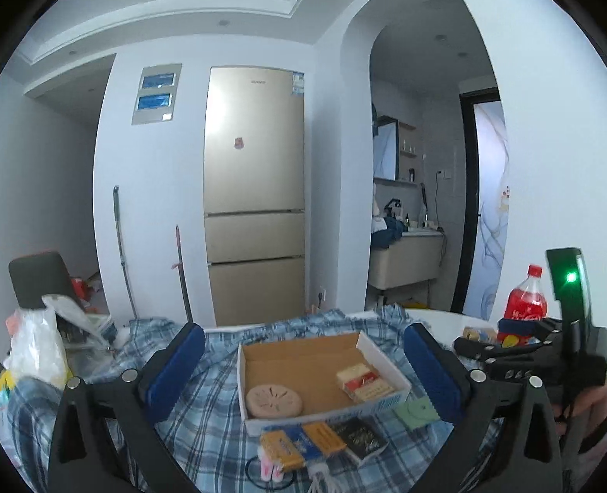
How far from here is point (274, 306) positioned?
50.68 inches

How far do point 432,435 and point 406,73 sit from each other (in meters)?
2.501

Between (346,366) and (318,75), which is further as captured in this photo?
(318,75)

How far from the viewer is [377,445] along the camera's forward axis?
0.198 m

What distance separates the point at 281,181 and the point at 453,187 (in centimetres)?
160.9

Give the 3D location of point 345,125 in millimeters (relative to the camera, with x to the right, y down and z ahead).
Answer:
(255, -746, 1319)

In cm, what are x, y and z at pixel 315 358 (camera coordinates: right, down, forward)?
(2.3, 21.1, 41.5)

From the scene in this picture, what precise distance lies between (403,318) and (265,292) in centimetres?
85.4

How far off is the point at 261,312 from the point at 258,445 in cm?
106.9

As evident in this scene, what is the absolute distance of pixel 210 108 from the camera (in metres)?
0.972

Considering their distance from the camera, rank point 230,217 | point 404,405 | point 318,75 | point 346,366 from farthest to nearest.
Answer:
point 318,75, point 230,217, point 346,366, point 404,405

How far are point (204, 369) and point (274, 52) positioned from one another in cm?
210.8

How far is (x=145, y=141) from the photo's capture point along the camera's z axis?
4.167 ft

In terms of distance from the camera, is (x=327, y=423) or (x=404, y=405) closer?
(x=327, y=423)

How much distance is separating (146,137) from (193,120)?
14.33 inches

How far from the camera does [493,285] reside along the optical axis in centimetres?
149.5

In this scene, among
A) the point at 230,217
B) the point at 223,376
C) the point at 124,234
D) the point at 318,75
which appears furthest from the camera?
the point at 318,75

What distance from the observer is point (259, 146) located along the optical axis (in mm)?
1104

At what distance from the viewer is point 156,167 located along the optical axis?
1.342m

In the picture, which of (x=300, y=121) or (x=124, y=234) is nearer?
(x=300, y=121)

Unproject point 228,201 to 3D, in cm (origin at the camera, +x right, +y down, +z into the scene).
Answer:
(-36.5, -22.2, 110.6)

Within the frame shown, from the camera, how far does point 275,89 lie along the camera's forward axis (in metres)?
1.061

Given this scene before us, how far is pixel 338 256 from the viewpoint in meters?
1.476
